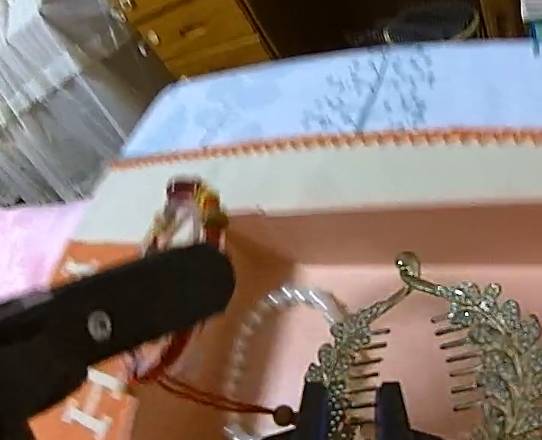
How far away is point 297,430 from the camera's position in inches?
3.75

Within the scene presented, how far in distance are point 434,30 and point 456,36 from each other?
0.068 meters

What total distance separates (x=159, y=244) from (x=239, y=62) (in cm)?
106.5

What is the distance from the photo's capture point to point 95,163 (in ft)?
5.190

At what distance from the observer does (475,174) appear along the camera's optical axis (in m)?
0.211

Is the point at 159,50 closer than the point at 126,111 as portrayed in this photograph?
Yes

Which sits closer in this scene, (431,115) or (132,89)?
(431,115)

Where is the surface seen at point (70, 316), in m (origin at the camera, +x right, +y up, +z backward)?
(-0.040, -0.018, -0.085)

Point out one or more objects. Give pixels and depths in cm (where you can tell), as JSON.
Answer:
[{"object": "bracelets", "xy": [187, 215]}, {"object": "rhinestone leaf hair comb", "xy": [501, 368], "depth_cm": 10.1}]

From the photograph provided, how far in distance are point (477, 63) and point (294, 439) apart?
253mm

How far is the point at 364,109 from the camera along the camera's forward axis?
11.12 inches

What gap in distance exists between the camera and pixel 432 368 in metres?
0.167

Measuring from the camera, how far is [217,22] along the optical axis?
41.38 inches

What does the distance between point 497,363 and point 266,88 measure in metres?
0.294

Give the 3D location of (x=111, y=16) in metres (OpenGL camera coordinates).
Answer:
(-0.465, 0.575, -1.183)

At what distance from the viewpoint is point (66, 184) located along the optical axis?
1.696m

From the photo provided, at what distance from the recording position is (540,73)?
23.0 centimetres
